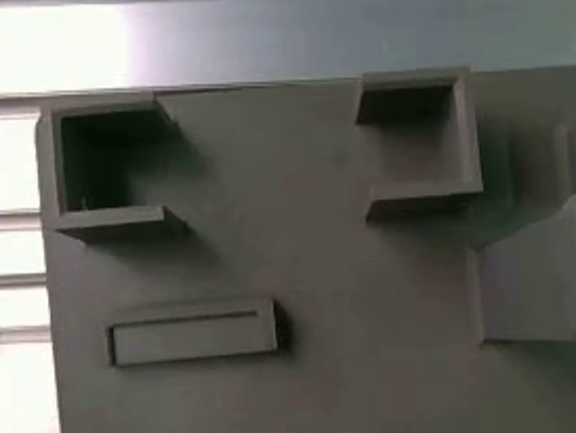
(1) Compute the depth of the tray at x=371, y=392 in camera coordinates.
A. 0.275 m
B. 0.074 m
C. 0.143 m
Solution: A.
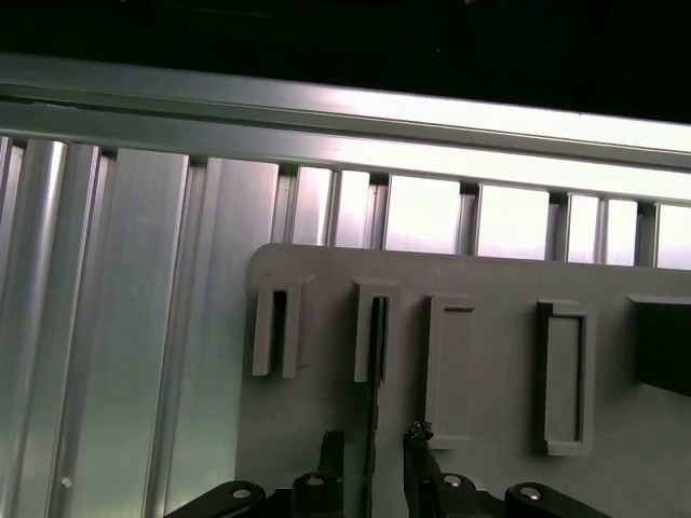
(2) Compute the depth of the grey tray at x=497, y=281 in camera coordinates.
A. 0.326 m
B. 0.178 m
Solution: B.
